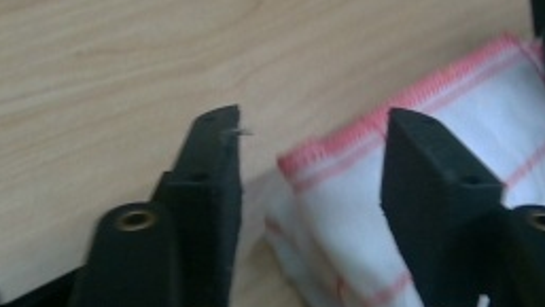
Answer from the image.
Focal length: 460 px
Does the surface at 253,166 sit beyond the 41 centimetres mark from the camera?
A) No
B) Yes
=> A
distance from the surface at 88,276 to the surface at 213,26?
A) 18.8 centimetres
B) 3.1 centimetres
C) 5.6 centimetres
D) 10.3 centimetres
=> A
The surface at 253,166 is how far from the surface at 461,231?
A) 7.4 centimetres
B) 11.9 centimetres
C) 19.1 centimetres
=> B
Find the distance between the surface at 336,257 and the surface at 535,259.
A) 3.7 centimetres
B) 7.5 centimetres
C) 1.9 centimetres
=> B
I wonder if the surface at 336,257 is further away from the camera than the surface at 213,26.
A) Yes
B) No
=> B
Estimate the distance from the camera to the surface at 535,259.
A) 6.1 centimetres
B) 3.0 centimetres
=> A
